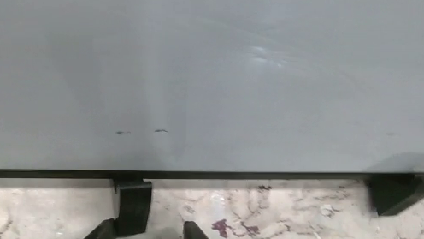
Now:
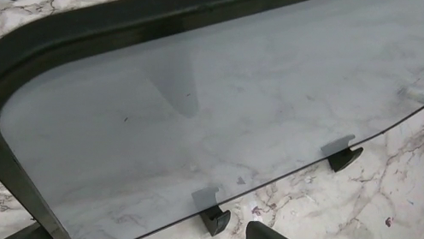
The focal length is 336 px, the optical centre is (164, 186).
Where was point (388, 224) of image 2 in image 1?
out of view
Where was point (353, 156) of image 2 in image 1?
[416, 187]
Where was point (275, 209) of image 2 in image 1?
[256, 237]
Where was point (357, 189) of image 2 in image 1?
out of view
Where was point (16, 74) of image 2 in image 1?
moved
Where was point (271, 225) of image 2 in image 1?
out of view
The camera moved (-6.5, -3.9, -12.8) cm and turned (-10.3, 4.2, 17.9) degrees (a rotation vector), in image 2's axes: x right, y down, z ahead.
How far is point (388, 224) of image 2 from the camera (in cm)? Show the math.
Match in image 1: out of view, so can't triangulate
Depth: about 33.7 cm
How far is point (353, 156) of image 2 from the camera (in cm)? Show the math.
Match in image 1: (416, 187)
Lens distortion: too large to triangulate
Depth: about 29.4 cm
